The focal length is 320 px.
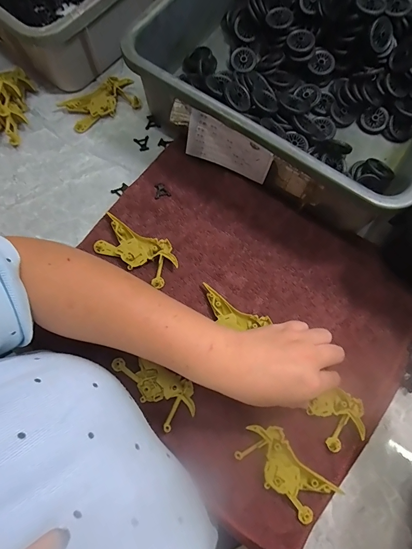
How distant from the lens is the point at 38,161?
43.1cm

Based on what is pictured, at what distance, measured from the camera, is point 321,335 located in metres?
0.312

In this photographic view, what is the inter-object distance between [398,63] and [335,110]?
3.58 inches

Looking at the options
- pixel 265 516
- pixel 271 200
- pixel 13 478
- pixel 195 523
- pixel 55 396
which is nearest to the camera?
pixel 13 478

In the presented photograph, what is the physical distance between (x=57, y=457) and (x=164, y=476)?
9.8cm

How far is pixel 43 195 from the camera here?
417 millimetres

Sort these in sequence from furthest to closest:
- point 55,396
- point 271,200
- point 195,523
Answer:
point 271,200
point 195,523
point 55,396

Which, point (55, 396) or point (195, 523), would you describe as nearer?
point (55, 396)

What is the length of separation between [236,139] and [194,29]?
203 millimetres

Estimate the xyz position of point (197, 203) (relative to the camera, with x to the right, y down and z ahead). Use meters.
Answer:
(-0.010, -0.091, 0.407)

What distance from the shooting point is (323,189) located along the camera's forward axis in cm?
34.7

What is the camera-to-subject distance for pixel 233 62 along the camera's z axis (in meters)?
0.459

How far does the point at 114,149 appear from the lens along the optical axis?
43.5cm

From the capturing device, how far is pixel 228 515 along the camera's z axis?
12.07 inches

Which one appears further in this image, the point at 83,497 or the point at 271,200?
the point at 271,200

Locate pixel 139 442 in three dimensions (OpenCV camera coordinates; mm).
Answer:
(-55, 139, 263)

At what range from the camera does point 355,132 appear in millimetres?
439

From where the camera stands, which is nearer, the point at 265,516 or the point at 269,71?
the point at 265,516

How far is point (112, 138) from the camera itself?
0.441 metres

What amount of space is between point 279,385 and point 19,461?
0.630ft

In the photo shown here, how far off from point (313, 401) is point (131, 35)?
0.451 m

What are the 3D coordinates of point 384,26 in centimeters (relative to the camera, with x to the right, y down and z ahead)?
(22.6, -31.4, 40.2)

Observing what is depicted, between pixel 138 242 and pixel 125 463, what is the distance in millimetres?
232
